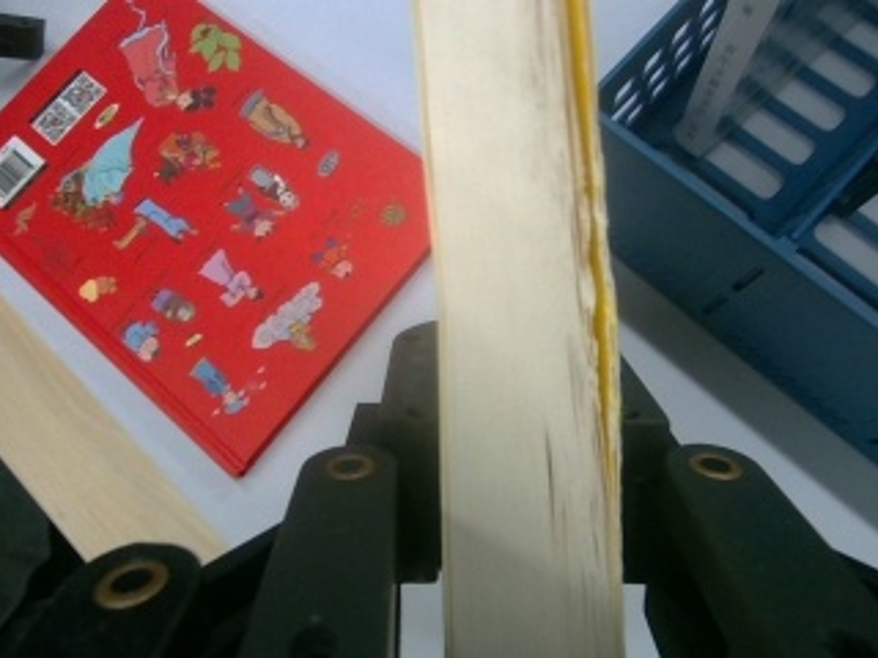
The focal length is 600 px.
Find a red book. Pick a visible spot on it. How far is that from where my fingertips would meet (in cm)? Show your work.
Where the fingertips would meet: pixel (488, 364), depth ≈ 11.2 cm
Red book: pixel (196, 201), depth ≈ 30.6 cm
Ahead = object depth - fingertip depth = 30.6 - 11.2 = 19.4 cm
Right of the fingertips ≈ -13.5 cm
Down from the fingertips ≈ -7.2 cm
Total distance = √(ahead² + right² + down²) = √(19.4² + (-13.5)² + (-7.2)²) = 24.7 cm
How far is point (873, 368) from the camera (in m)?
0.200
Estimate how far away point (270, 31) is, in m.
0.336
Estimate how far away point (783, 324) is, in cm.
22.0
